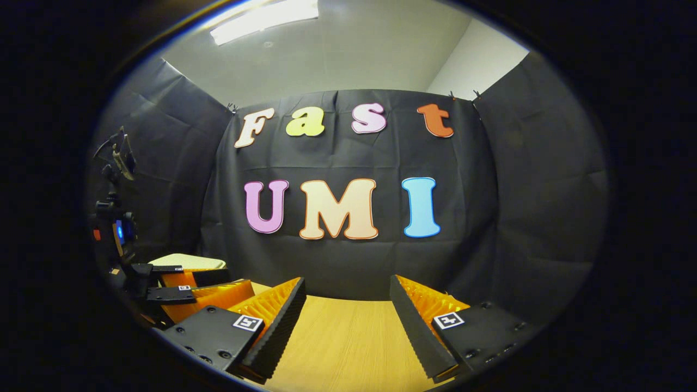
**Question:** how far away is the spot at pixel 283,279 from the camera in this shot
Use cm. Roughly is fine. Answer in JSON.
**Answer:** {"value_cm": 77}

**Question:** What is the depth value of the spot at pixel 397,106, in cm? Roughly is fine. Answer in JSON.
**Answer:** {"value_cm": 81}

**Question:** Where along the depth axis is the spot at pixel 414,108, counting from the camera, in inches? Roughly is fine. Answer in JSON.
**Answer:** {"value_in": 31}

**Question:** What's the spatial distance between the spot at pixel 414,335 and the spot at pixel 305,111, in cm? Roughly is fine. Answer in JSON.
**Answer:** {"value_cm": 115}

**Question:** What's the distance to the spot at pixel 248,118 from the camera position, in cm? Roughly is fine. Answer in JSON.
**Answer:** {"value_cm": 90}

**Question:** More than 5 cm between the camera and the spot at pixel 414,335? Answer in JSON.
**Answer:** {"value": true}

